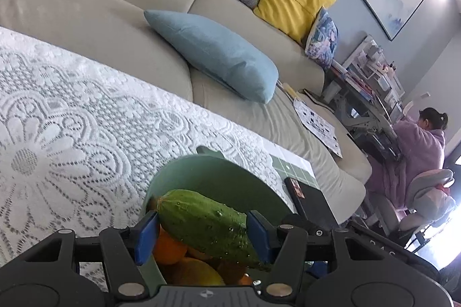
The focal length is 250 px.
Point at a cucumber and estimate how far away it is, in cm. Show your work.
Location: (201, 222)
Edges: (200, 251), (221, 203)
Size in the image = sqrt((221 - 200)^2 + (251 - 203)^2) = 52 px
Real size ≈ 3.3 cm
Depth = focal length * real size / size in the image = 250 * 3.3 / 52 = 15.9 cm
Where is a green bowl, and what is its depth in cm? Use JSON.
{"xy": [207, 174], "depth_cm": 26.9}
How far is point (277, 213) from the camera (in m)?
0.286
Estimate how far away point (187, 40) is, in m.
0.660
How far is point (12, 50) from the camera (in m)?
0.302
